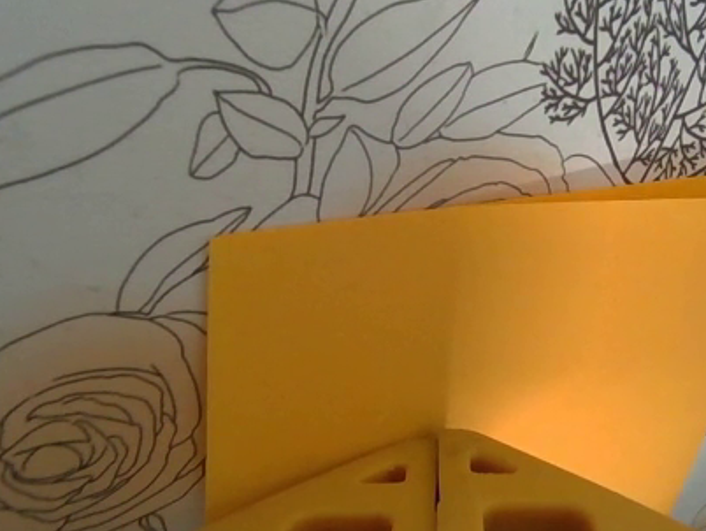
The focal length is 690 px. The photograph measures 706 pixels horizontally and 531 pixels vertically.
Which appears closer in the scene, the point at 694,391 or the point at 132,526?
the point at 132,526

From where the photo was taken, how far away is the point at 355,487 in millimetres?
78

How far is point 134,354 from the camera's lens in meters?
0.066

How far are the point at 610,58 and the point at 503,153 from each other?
0.018 m

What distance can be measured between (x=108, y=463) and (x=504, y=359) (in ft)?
0.160

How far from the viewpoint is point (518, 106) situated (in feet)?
0.244

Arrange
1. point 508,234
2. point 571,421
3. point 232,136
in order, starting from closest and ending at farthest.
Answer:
1. point 232,136
2. point 508,234
3. point 571,421

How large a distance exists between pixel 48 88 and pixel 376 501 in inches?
2.00

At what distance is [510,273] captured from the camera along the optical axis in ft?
0.275

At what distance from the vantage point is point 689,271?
102 mm

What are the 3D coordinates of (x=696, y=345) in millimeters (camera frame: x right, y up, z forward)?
(59, -14, 115)

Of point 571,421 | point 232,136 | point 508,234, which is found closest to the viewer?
point 232,136

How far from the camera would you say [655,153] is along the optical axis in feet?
0.297

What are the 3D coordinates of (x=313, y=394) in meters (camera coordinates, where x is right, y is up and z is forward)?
(-0.004, -0.014, 0.078)

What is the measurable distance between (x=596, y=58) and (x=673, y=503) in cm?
10.5

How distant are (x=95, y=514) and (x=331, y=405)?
0.026 m

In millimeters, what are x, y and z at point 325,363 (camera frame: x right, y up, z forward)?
(-3, -10, 77)

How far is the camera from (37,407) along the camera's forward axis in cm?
6.4

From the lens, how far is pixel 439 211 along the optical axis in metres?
0.074

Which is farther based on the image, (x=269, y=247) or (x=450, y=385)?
(x=450, y=385)

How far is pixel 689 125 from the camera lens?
91mm

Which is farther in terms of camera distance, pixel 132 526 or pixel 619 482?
pixel 619 482

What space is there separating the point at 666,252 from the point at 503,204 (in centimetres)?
3.5
